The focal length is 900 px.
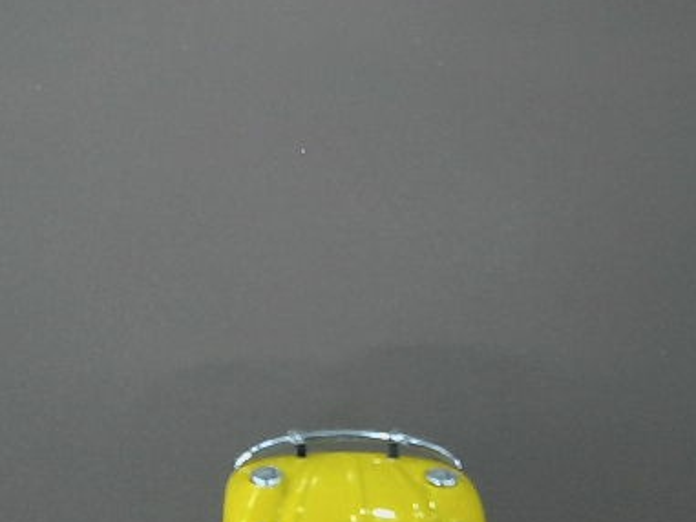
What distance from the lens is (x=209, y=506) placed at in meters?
0.197

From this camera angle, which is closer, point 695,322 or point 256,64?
point 695,322

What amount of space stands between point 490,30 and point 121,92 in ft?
0.346

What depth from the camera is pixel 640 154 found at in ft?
0.790

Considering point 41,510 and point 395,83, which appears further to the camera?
point 395,83

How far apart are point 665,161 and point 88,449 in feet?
0.540

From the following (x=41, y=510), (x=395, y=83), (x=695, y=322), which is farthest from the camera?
(x=395, y=83)

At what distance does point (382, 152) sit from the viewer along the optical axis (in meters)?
0.241

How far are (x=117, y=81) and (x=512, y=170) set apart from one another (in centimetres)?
11.1

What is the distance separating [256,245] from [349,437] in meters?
0.057

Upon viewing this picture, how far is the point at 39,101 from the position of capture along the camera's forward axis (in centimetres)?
24.8

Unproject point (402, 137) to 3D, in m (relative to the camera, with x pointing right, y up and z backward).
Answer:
(0.015, 0.033, -0.243)

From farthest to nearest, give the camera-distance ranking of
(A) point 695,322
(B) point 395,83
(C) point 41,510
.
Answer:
(B) point 395,83
(A) point 695,322
(C) point 41,510

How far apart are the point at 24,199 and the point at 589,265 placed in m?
0.145

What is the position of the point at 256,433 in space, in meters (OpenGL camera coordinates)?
(-0.021, -0.040, -0.205)

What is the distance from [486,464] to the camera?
7.95 inches

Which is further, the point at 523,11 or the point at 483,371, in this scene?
the point at 523,11

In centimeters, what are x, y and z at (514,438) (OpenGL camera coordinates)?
(3.9, -4.1, -20.5)

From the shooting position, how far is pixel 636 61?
0.255 metres

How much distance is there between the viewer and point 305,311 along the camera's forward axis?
0.219m

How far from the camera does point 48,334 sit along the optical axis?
21.6 cm

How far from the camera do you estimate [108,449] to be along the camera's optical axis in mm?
203
